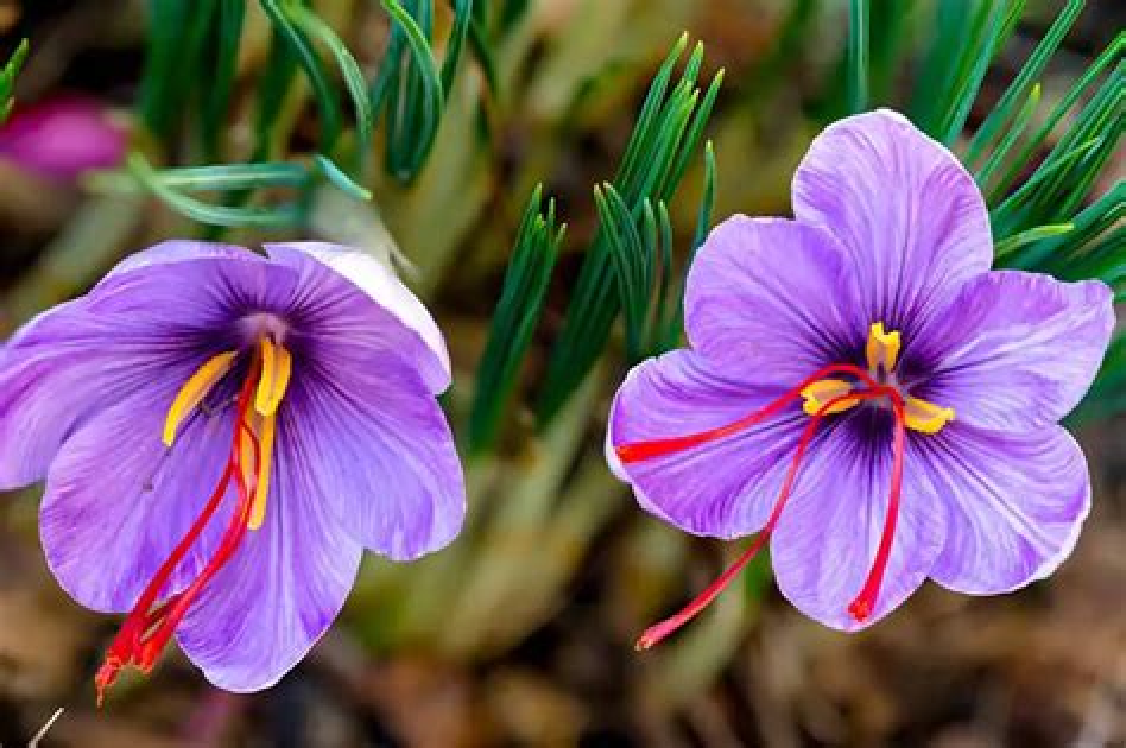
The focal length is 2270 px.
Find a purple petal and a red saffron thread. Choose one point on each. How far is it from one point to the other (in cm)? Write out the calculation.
Purple petal: at (276, 580), depth ≈ 26.0 cm
Red saffron thread: at (176, 606), depth ≈ 24.9 cm
Offset across the image ≈ 1.0 cm
Depth offset = 26.0 − 24.9 = 1.1 cm
Total distance = √(offset across the image² + depth offset²) = √(1.0² + 1.1²) = 1.5 cm
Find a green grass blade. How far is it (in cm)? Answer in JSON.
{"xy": [514, 321], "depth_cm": 27.7}
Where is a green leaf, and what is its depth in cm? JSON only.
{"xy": [633, 188], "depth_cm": 26.6}
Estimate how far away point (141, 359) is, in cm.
26.6
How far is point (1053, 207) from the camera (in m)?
0.271
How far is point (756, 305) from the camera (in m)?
0.255
